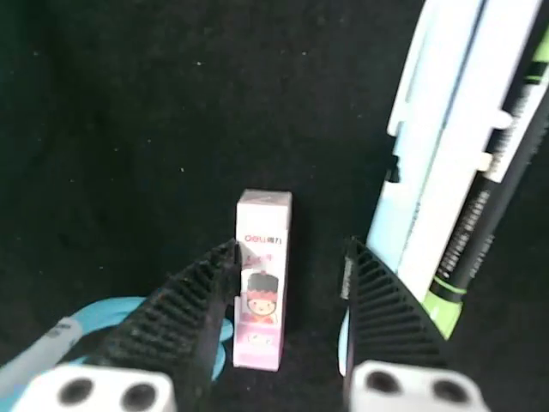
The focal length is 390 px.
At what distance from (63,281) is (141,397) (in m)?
0.090

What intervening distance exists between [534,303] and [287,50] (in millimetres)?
119

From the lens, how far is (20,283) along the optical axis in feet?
0.488

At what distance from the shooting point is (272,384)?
15.6cm

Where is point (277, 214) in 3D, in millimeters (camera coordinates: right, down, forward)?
(2, 4, 118)

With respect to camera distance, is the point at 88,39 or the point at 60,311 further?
the point at 60,311

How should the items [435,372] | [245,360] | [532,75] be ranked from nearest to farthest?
[435,372], [532,75], [245,360]

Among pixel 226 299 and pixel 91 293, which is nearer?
pixel 226 299

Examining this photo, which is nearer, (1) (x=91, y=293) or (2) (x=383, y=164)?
(2) (x=383, y=164)

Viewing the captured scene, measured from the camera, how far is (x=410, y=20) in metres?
0.109

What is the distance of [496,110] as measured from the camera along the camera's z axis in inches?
4.25

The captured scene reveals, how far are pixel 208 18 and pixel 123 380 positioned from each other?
96 millimetres

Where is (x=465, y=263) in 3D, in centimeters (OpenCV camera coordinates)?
(6.0, 1.9, 12.0)

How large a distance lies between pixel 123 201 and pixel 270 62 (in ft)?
0.222

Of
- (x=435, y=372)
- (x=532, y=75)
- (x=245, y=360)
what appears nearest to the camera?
(x=435, y=372)

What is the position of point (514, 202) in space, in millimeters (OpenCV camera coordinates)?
(77, 0, 124)

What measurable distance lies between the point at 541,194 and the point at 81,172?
5.88 inches

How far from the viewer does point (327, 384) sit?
0.504 feet

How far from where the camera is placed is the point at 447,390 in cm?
7.5

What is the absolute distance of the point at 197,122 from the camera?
0.123 metres

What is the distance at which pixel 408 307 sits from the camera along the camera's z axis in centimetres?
9.8

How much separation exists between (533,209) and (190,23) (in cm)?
12.0

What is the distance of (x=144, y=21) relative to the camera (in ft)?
0.376
